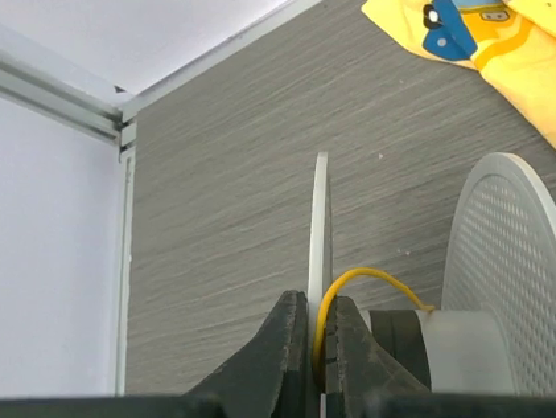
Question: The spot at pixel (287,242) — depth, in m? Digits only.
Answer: 0.418

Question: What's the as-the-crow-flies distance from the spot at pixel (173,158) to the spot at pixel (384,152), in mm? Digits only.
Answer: 232

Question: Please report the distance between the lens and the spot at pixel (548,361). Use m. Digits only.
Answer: 0.148

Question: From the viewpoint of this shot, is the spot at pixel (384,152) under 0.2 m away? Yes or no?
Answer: No

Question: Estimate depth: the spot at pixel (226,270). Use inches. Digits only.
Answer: 17.8

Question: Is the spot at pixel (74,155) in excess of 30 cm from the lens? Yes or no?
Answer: Yes

